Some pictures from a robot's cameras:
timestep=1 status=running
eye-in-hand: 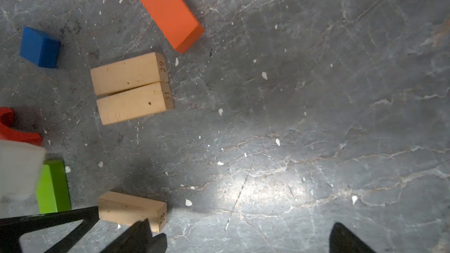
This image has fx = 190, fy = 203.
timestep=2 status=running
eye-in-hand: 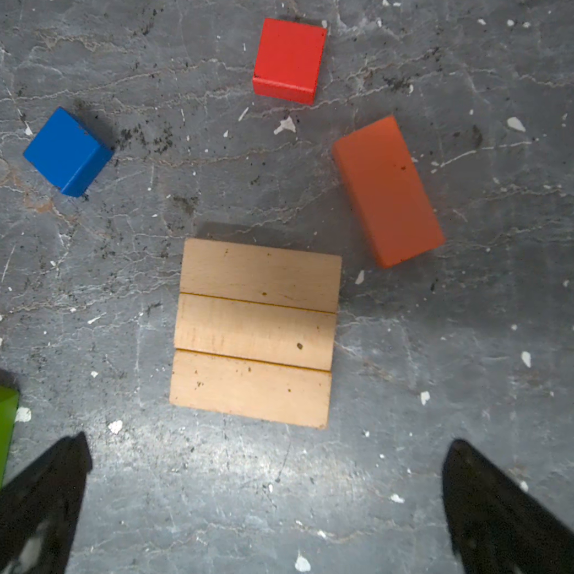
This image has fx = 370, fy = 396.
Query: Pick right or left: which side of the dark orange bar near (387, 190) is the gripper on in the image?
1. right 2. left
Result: 2
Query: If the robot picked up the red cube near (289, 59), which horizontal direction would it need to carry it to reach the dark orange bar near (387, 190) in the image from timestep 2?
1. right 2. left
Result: 1
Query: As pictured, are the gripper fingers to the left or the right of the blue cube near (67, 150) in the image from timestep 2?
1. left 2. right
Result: 2
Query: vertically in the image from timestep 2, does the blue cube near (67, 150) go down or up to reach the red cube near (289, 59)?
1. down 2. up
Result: 2
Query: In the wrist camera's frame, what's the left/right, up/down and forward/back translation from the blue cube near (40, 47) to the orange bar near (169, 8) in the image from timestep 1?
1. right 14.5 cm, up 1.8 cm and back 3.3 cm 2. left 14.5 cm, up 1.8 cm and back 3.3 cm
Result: 1
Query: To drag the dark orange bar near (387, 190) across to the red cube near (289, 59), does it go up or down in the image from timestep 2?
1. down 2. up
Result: 2
